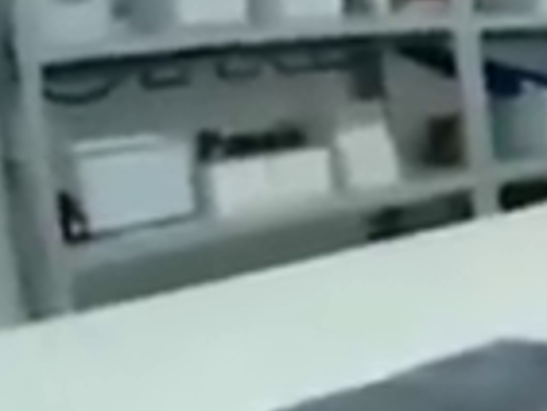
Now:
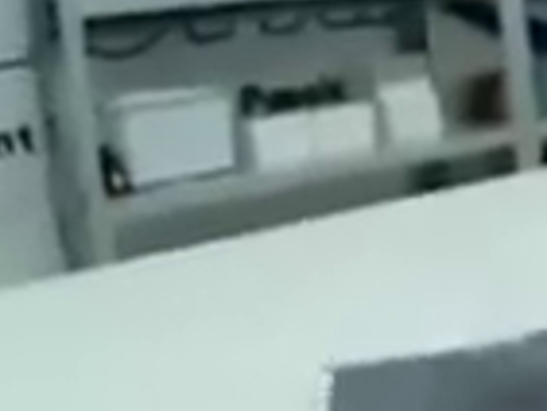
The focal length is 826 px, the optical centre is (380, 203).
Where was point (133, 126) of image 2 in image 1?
[92, 171]
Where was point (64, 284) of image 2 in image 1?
[24, 333]
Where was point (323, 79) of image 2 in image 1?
[281, 124]
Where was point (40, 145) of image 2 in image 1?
out of view
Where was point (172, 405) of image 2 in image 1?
out of view
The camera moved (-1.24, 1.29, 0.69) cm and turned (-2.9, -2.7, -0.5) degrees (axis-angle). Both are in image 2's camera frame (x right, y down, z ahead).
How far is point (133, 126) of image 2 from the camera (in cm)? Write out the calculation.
Match in image 1: (92, 171)
Lens distortion: too large to triangulate
Depth ≈ 239.4 cm
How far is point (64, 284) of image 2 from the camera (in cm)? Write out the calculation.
Match in image 1: (24, 333)
Lens distortion: too large to triangulate
Depth ≈ 98.8 cm
